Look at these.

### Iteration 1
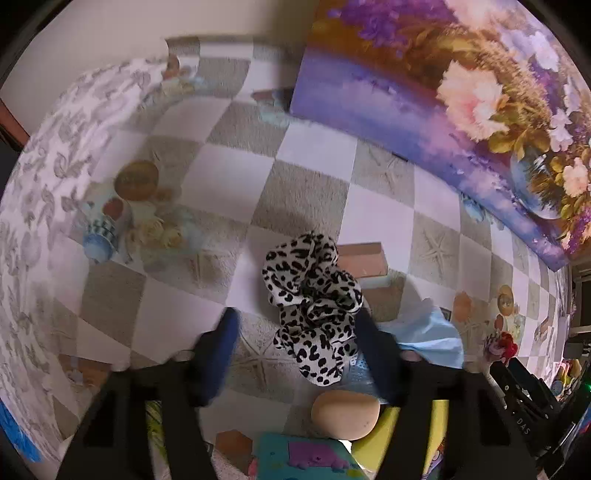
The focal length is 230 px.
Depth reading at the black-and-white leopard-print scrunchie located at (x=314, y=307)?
Approximately 13 cm.
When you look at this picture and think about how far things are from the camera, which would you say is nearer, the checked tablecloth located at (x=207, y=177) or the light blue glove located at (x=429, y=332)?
The light blue glove.
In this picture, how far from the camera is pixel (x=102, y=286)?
Approximately 14 cm.

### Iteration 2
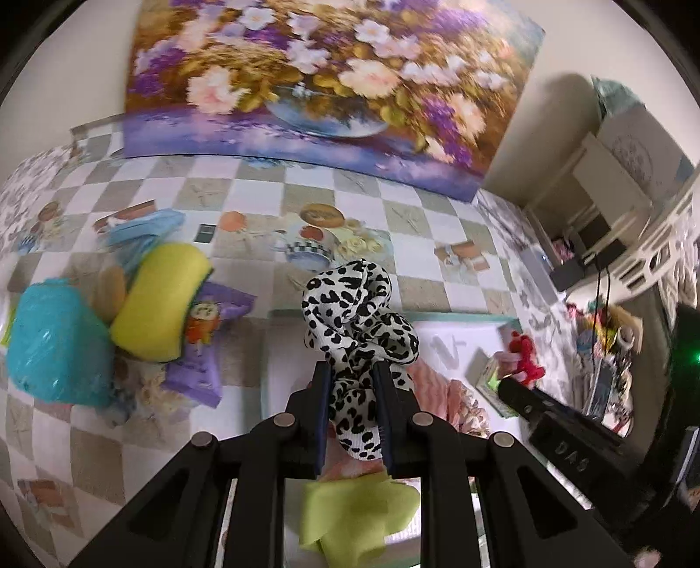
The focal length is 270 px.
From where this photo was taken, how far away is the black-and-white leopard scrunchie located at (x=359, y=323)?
Approximately 13 cm.

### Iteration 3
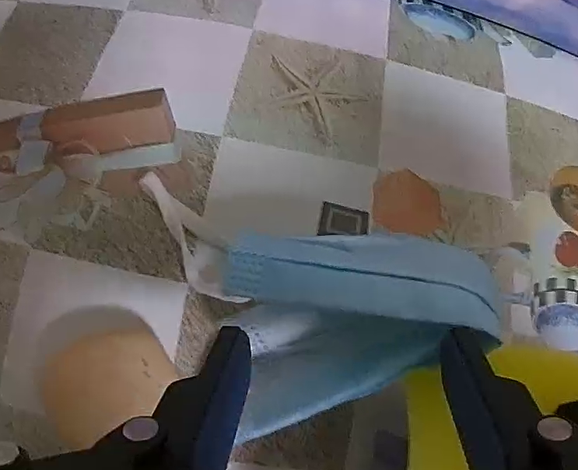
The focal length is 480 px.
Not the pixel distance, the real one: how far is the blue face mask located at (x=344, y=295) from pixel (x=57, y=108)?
Approximately 15 cm.
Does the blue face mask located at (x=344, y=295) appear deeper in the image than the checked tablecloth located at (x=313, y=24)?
Nope.
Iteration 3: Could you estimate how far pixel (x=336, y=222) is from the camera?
Approximately 19 cm.

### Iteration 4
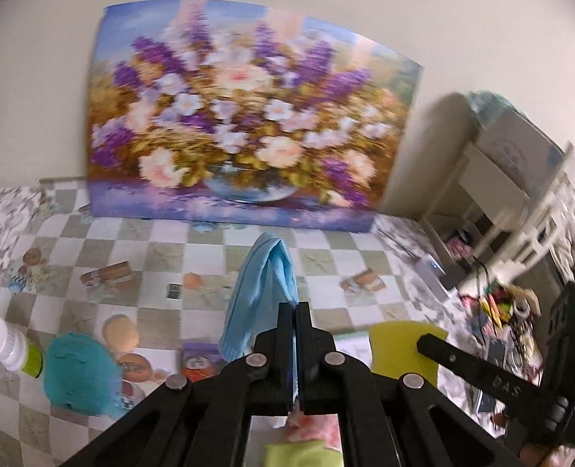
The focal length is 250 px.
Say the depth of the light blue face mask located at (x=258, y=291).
Approximately 14 cm.
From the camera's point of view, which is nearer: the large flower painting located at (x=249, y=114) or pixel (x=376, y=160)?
The large flower painting located at (x=249, y=114).
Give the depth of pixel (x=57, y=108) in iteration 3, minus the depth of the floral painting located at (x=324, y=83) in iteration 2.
-7 cm.
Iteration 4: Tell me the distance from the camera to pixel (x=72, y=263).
Approximately 31 cm.
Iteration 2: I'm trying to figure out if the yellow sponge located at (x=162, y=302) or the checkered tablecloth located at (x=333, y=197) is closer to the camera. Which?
The yellow sponge.
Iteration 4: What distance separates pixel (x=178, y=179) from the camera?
Approximately 40 cm.
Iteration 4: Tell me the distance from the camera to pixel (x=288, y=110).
Approximately 39 cm.
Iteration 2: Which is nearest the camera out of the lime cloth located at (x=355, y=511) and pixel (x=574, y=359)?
The lime cloth located at (x=355, y=511).
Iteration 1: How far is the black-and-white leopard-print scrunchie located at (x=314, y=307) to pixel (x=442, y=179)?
Approximately 20 cm.
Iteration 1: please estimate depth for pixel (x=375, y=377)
Approximately 8 cm.
